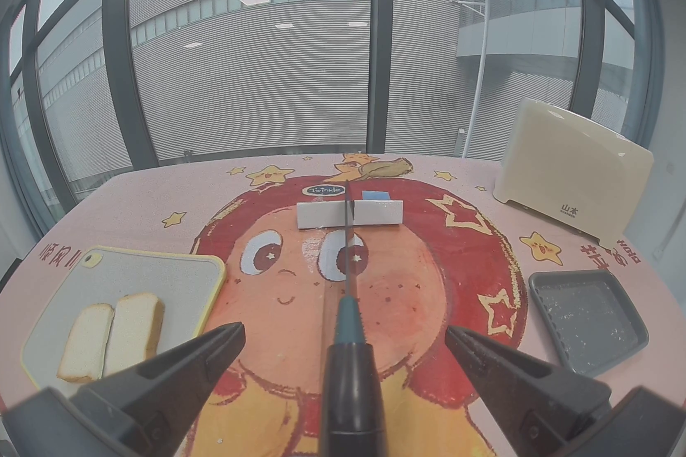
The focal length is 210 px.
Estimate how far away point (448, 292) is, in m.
0.165
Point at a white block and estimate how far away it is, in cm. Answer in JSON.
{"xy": [370, 213], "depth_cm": 22.9}
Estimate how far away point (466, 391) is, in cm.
10.2
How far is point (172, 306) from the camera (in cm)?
14.3
